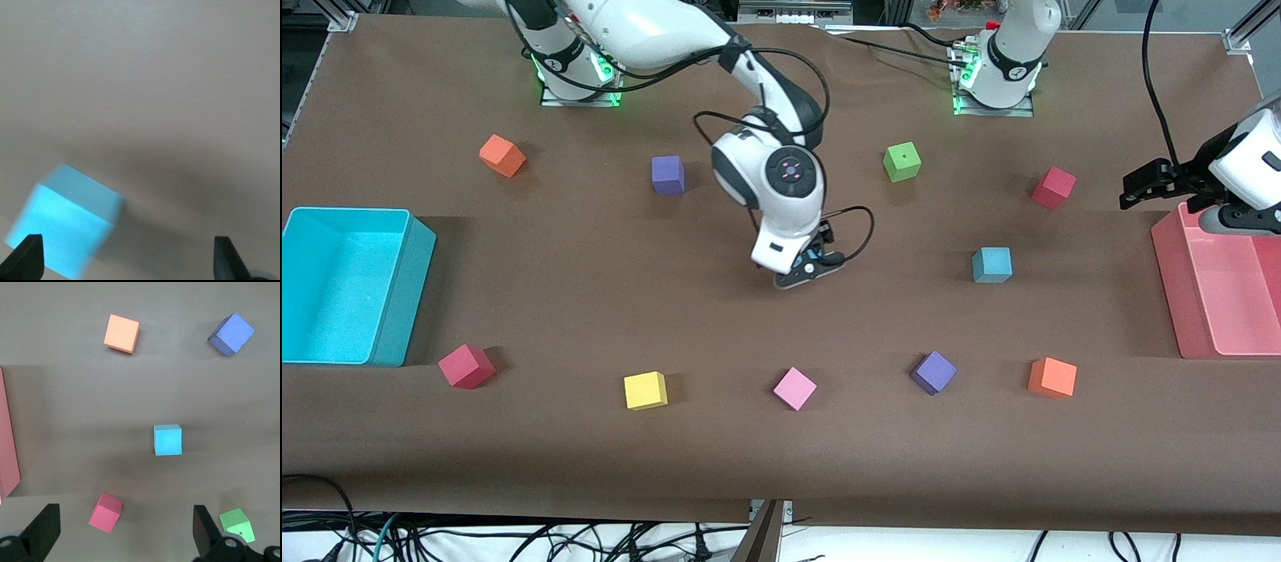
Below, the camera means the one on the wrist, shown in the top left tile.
<question>From this vantage point, how far off is the blue block at (62, 229) (m)?</question>
<answer>0.224</answer>
<question>Side offset from my fingertips to the blue block at (62, 229) (m)?</question>
<answer>left 0.057</answer>
